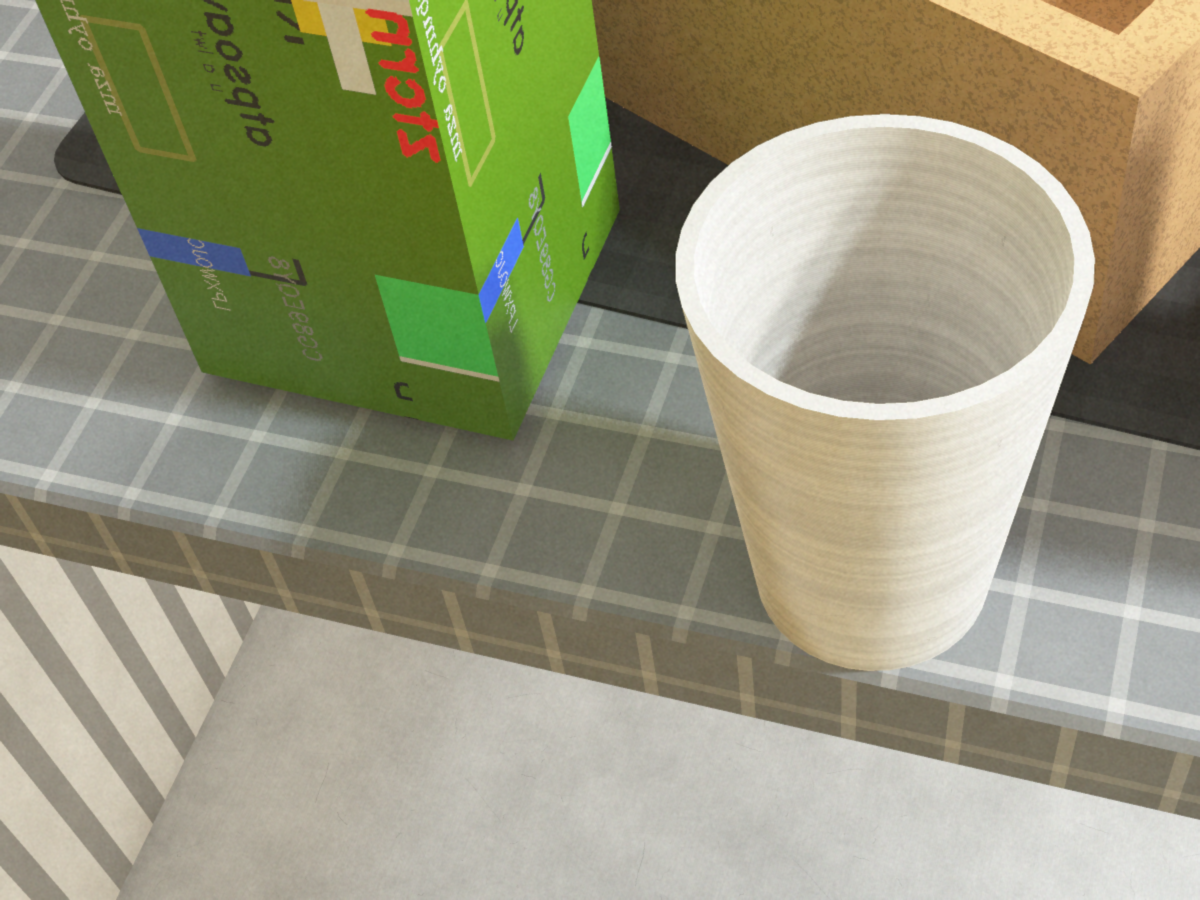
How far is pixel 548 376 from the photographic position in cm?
39.0

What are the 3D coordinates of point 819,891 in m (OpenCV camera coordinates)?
(0.144, 0.289, 1.152)

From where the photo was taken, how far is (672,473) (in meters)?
0.371

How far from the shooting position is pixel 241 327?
0.378 meters

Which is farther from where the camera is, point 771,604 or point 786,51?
point 786,51

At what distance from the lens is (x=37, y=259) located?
0.430 meters

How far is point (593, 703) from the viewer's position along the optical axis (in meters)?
1.253

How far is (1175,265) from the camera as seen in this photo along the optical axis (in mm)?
385

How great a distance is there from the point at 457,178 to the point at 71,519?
0.132 meters

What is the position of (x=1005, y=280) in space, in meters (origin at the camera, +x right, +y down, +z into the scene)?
(0.070, -0.029, 0.304)

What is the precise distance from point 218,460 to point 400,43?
0.127 meters

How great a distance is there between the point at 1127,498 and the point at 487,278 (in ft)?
0.446

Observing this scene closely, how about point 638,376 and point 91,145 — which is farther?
point 91,145

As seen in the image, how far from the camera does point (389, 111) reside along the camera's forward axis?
30.7 cm

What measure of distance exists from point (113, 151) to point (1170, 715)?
22.8 centimetres

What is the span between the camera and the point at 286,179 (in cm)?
33.2

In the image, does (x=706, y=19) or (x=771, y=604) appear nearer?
(x=771, y=604)
